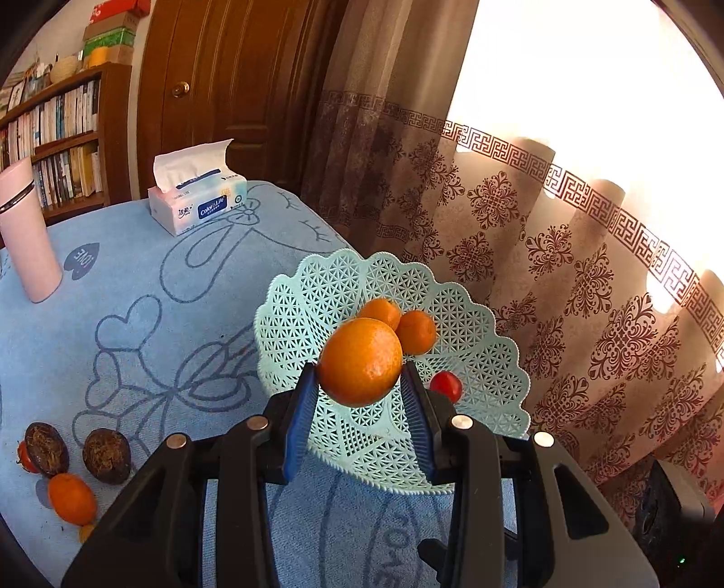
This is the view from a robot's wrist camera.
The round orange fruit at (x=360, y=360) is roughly 3.3 centimeters across.
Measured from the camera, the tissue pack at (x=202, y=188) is 29.7 centimeters away.
